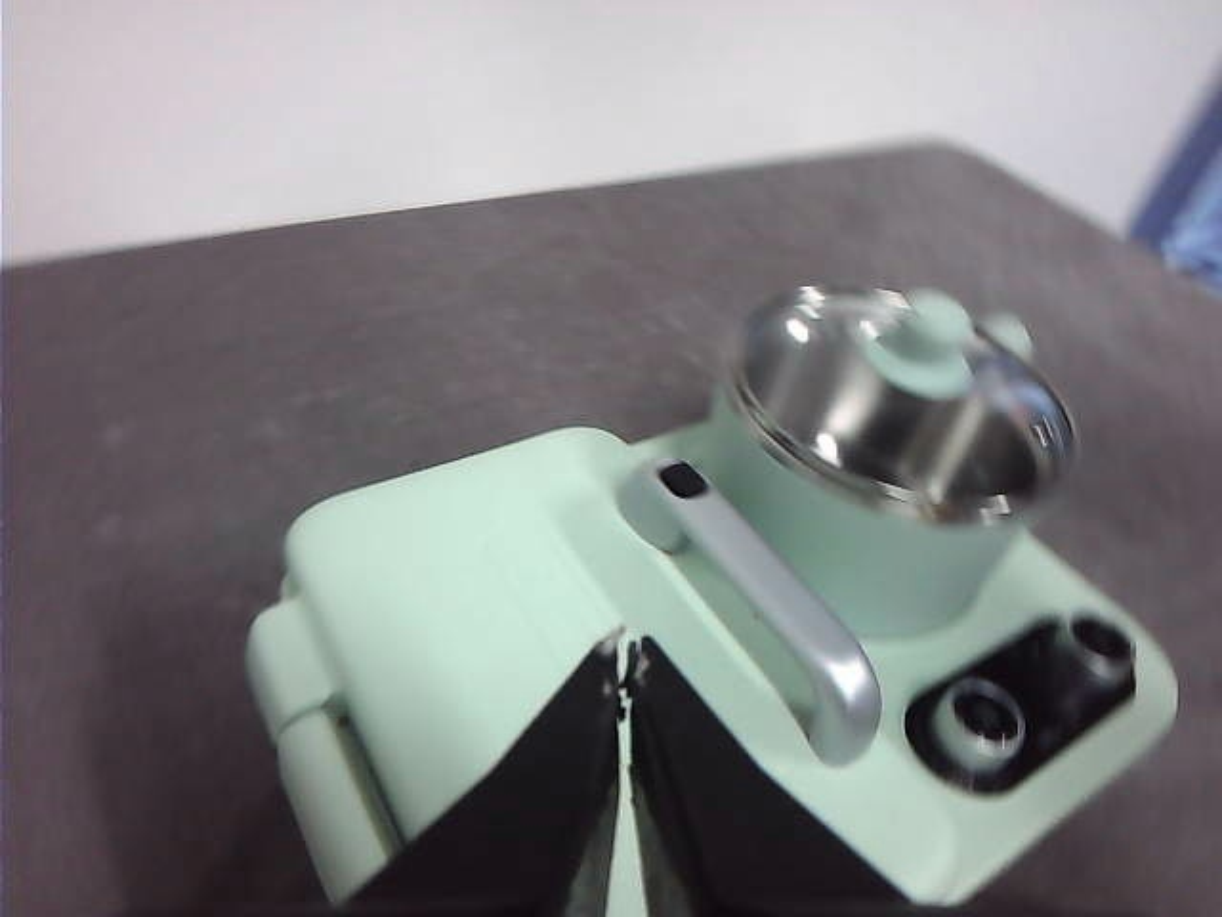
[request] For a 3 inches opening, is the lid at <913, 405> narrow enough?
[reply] Nope
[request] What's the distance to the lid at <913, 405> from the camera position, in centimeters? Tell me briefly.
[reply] The camera sees the lid at <913, 405> at a depth of 37.9 centimeters.
